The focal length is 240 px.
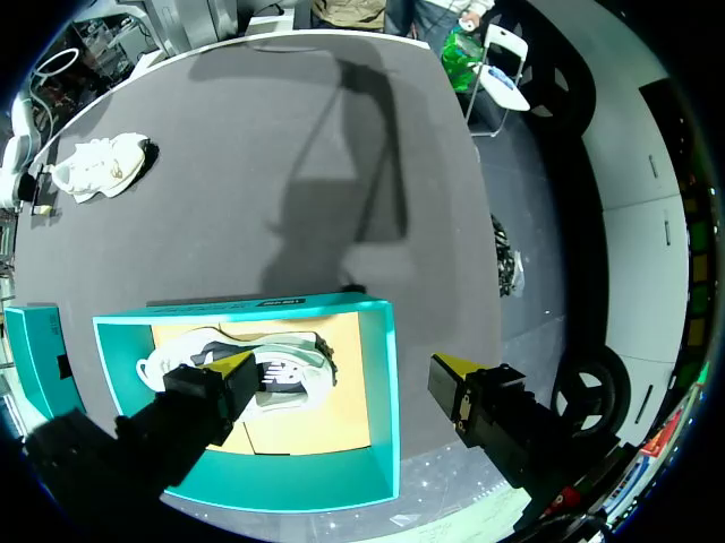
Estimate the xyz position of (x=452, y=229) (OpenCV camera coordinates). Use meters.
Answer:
(0.172, -0.074, 0.392)

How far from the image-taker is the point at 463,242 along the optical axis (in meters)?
0.396

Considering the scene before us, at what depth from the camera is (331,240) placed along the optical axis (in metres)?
0.354

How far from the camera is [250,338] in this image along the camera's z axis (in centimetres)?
32.2

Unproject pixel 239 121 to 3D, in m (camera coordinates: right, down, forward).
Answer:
(-0.205, -0.266, 0.330)

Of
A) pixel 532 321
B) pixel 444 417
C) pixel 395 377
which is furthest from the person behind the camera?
pixel 532 321

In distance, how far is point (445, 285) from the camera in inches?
15.19

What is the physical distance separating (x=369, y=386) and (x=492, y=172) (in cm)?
159.0

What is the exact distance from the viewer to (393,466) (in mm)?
222

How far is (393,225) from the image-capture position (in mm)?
372

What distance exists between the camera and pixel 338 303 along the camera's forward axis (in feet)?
0.735

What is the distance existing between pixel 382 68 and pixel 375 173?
28.8cm

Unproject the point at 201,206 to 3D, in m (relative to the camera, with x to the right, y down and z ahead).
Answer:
(-0.246, -0.103, 0.318)

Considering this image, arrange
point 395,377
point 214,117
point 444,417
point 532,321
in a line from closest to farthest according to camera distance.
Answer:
1. point 395,377
2. point 214,117
3. point 444,417
4. point 532,321

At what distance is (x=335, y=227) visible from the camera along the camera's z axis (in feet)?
1.167

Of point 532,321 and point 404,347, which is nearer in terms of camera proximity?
point 404,347

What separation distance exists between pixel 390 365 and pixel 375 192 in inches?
10.37

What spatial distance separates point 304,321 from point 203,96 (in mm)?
488

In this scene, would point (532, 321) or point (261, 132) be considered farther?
point (532, 321)

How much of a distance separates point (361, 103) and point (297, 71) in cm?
15.9

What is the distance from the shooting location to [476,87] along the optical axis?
1.012 metres

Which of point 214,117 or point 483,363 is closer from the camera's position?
point 214,117

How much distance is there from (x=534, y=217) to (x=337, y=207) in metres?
1.743
